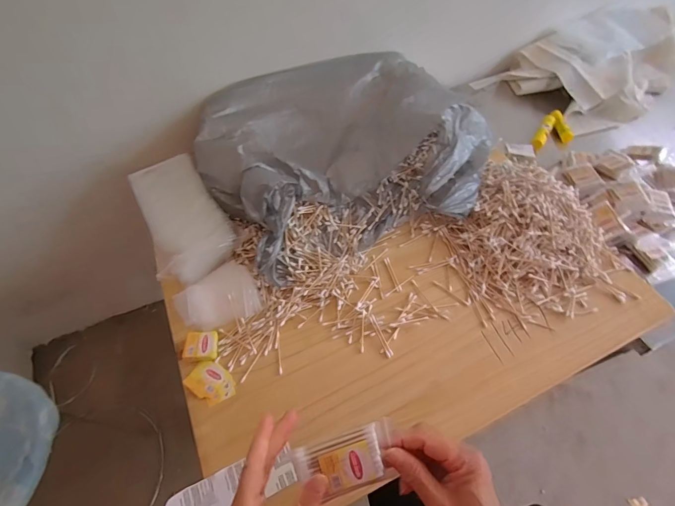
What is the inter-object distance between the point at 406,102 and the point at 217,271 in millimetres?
469

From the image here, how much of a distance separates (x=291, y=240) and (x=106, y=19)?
107.3cm

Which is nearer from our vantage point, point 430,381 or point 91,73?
point 430,381

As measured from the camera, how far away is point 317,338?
23.36 inches

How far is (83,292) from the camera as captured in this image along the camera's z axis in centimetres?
114.3

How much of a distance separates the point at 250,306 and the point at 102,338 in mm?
726

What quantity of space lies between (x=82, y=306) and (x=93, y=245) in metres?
0.194

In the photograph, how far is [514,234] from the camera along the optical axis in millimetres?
647

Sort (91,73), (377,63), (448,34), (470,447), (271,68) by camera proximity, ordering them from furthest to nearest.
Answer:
(271,68) → (448,34) → (91,73) → (377,63) → (470,447)

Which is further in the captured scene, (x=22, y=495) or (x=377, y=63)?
(x=377, y=63)

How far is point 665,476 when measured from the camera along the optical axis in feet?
2.849

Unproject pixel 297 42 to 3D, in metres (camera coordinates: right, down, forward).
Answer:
(-0.171, -0.901, 1.555)

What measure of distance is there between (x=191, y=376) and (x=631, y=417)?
1.078 meters

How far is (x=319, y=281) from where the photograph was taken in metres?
0.633

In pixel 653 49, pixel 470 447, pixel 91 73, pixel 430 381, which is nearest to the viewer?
pixel 470 447

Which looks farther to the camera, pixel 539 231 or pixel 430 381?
pixel 539 231

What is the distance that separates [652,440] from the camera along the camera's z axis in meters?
0.908

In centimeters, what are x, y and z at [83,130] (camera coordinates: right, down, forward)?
(-78.0, -37.5, 111.5)

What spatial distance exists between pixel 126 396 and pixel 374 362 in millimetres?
828

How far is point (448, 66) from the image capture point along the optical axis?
147.1 cm

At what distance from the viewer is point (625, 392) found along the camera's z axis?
3.158ft

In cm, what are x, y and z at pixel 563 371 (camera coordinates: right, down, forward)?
(34.8, 18.3, 56.1)

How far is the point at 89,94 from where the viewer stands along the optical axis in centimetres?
112.1
